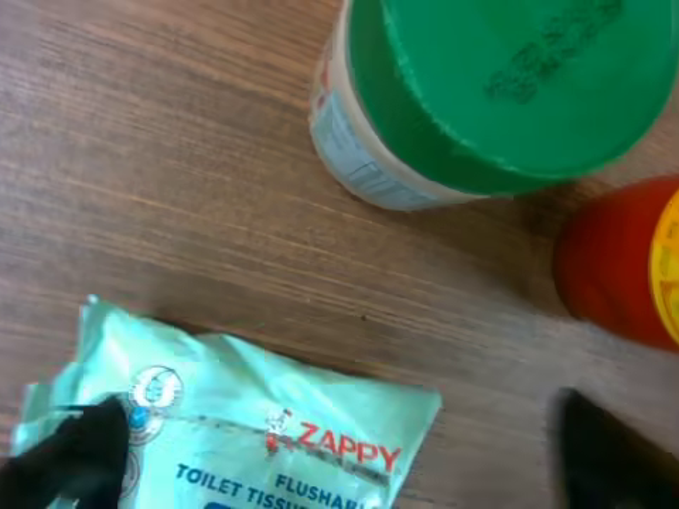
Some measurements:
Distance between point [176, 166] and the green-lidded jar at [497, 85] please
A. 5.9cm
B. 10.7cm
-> B
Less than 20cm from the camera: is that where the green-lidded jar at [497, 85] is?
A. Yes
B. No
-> A
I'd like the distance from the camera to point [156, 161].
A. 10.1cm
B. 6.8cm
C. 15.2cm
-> C
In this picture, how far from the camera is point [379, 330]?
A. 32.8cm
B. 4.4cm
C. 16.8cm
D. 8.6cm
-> C
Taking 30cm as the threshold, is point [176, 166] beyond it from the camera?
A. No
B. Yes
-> A
